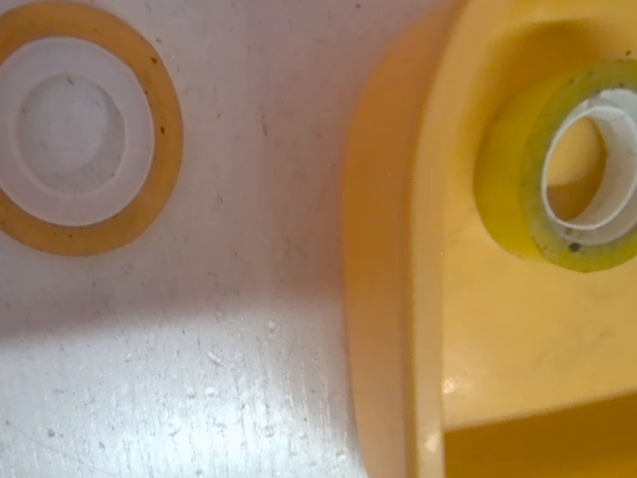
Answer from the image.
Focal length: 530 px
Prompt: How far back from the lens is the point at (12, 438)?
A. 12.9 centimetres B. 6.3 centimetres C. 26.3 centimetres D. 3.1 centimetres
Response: A. 12.9 centimetres

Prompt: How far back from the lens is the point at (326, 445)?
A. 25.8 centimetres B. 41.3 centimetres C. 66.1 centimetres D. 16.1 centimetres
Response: D. 16.1 centimetres

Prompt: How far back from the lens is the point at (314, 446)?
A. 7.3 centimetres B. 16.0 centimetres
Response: B. 16.0 centimetres

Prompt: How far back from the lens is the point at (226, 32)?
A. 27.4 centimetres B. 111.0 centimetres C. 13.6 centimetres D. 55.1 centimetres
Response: C. 13.6 centimetres

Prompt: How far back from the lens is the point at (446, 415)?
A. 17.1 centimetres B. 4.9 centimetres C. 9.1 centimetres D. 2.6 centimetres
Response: A. 17.1 centimetres

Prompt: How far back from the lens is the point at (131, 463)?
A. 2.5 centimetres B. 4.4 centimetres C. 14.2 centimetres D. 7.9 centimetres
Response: C. 14.2 centimetres

